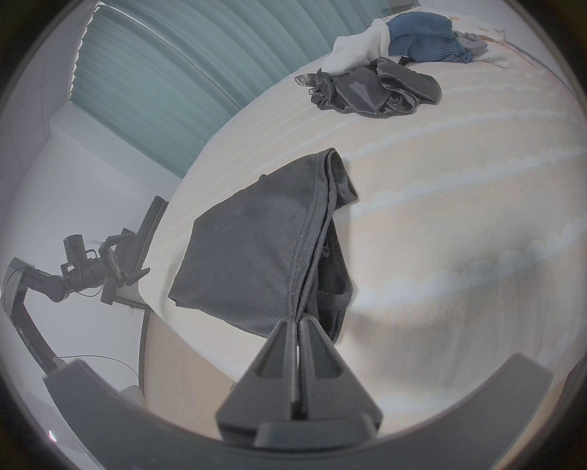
Input: How far does pixel 195,221 lie from the point of view of this shot?
Output: It's about 0.294 m away.
Input: How far does pixel 256,241 lie from the point of view of this shot?
Output: It's about 0.152 m away.
Input: How far does pixel 195,131 lie from the point of view of this shot?
Output: It's about 1.473 m away.
